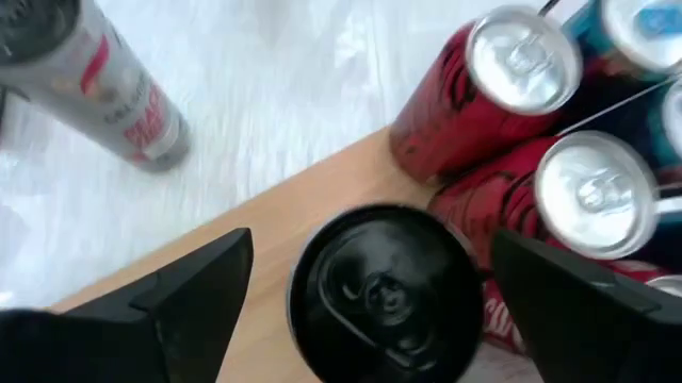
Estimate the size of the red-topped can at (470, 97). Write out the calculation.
Real span: about 12.3 cm
Edge pixels: (390, 142), (571, 41)
Span in the image = sqrt((571 - 390)^2 + (142 - 41)^2) = 207 px
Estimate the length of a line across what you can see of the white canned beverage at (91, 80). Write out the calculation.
Real span: about 5.4 cm
Edge pixels: (66, 122), (119, 36)
Span in the image = sqrt((119 - 66)^2 + (122 - 36)^2) = 101 px
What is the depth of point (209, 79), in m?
0.314
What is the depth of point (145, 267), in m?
0.231
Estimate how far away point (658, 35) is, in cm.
15.4
